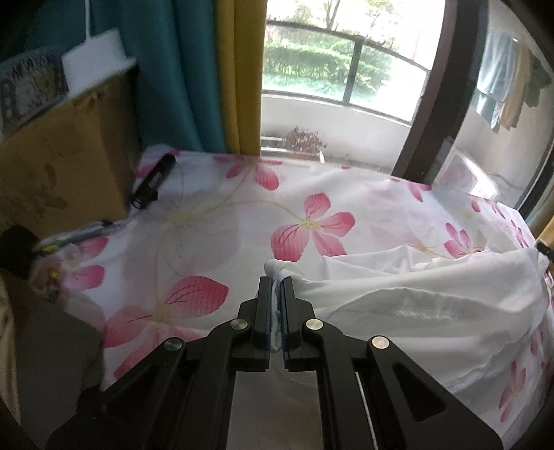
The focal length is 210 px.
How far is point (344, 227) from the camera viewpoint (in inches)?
8.47

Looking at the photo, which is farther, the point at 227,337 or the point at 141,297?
the point at 141,297

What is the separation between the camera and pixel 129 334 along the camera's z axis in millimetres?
113

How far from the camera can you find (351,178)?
281 millimetres

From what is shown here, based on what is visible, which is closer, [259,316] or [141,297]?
[259,316]

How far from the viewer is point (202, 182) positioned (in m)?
0.232

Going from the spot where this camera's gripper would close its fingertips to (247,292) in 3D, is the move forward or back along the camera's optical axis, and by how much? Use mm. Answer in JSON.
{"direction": "forward", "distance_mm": 24}

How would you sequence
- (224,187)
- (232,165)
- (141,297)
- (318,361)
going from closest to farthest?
(318,361) → (141,297) → (224,187) → (232,165)

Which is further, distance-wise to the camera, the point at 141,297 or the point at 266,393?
the point at 141,297

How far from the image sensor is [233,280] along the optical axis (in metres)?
0.160

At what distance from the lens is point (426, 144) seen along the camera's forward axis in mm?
297

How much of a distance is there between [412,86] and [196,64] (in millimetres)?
2049

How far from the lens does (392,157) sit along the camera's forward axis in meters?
1.681

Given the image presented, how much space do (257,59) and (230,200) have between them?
0.150 meters

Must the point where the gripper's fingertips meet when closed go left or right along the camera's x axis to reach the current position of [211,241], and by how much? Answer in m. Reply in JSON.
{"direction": "left", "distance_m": 0.055}

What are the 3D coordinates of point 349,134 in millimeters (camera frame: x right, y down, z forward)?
(604, -750, 1546)

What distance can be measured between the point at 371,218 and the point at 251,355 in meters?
0.214

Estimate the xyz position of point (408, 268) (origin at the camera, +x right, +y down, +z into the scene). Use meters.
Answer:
(0.137, 0.042, 0.185)

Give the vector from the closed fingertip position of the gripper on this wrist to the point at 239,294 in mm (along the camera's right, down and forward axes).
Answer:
(-26, 15, 22)

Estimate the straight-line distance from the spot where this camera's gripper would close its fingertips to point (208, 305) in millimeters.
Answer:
53

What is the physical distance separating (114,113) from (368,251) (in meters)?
0.285

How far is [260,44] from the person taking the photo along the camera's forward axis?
0.147m

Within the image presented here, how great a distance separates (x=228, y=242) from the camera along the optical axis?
183 millimetres

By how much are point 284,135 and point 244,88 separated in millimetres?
1452

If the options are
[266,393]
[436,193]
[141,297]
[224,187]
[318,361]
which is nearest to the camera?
[318,361]

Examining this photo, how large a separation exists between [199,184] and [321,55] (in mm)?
1608

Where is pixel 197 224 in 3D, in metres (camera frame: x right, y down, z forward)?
(-0.072, -0.003, 0.192)
